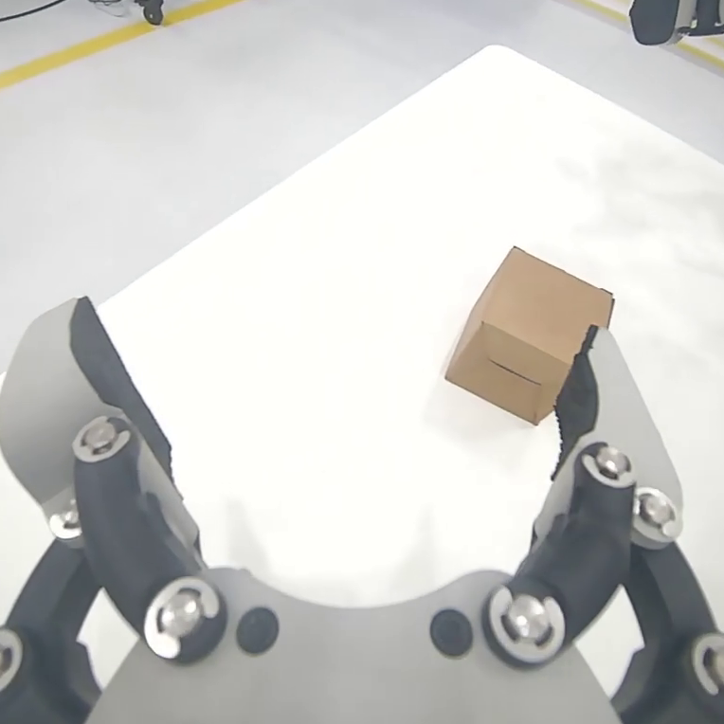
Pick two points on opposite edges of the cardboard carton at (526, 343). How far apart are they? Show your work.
Physical size ≈ 10.8 cm
Edges: (495, 404), (563, 272)
Apparent size = sqrt((563 - 495)^2 + (404 - 272)^2) = 148 px
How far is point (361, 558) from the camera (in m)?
0.268
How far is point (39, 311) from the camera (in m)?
1.007
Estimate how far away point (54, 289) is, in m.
1.044
